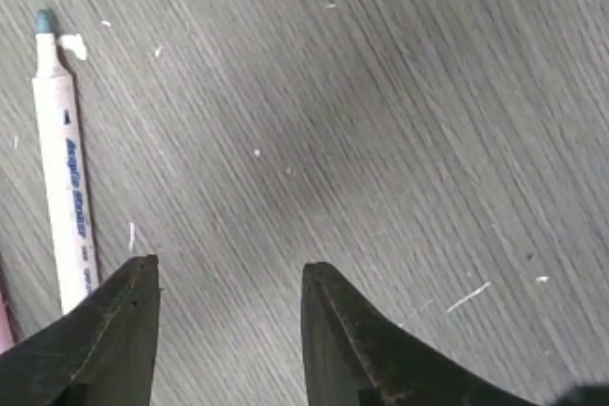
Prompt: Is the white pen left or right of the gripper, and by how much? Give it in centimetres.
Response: left by 5.5 cm

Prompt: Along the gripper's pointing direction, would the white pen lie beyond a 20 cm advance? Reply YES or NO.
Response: NO

